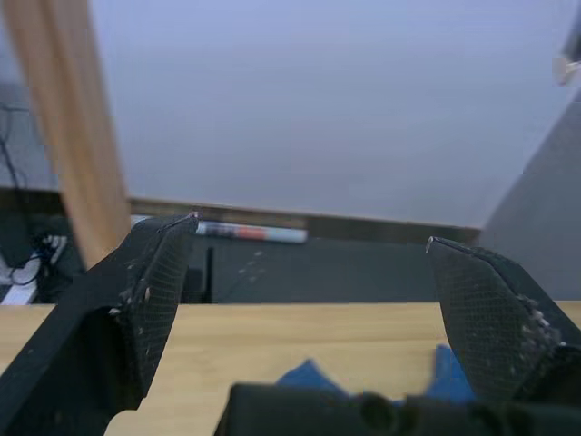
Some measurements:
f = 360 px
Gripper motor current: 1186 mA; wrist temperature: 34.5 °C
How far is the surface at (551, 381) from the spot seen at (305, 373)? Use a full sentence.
Taking depth into account, the surface at (551, 381) and the spot seen at (305, 373) are 7.9 inches apart.

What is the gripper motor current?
1186 mA

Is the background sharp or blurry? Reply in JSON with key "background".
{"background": "blurry"}

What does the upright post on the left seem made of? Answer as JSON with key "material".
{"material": "wood"}

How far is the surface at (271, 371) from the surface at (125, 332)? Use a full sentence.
As the crow flies, the surface at (271, 371) to the surface at (125, 332) is 8.2 inches.

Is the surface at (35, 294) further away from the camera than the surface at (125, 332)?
yes

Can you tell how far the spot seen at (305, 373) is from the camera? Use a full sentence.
The camera is separated from the spot seen at (305, 373) by 9.5 inches.

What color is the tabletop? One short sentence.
The tabletop is a light tan color.

